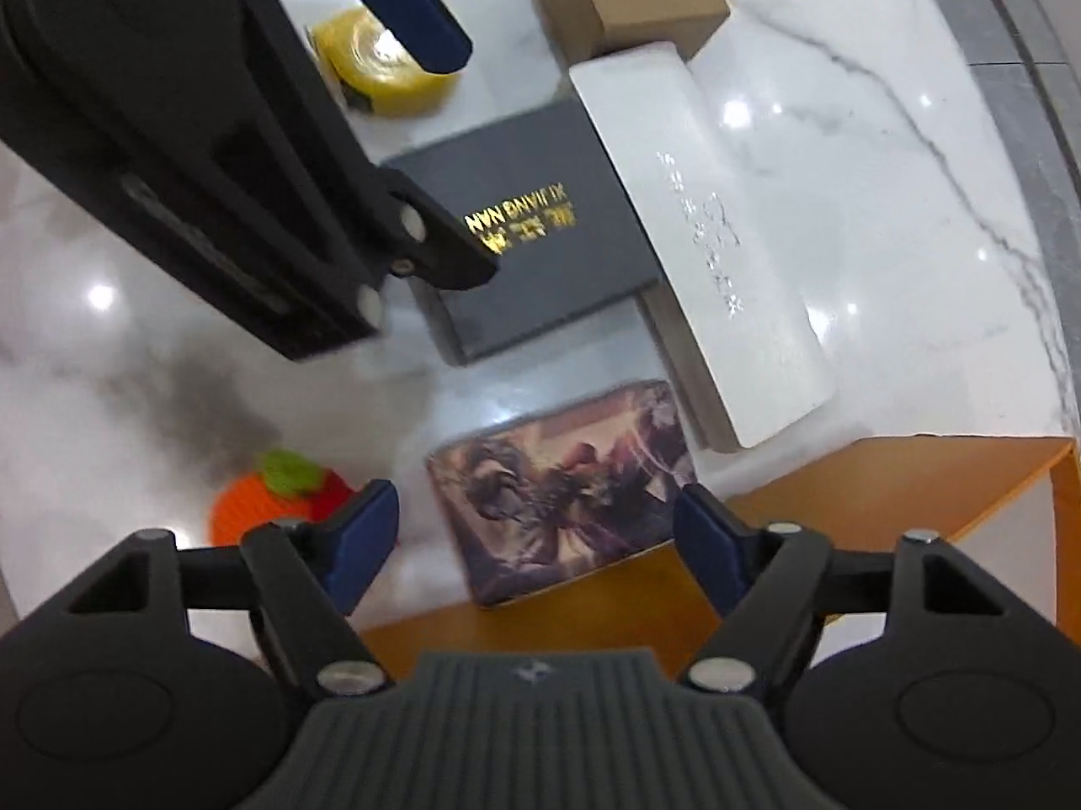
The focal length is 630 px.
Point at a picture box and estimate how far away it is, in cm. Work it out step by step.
Location: (567, 486)
Endpoints: (449, 530), (690, 453)
Size in pixels = √((690 - 449)² + (530 - 453)²) = 253 px
True size ≈ 9.1 cm
Distance = focal length × true size / size in pixels = 630 × 9.1 / 253 = 22.7 cm
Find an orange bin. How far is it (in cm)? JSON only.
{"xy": [971, 495], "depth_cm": 13.5}
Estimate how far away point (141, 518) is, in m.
0.210
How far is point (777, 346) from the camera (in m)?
0.223
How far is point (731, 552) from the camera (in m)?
0.098
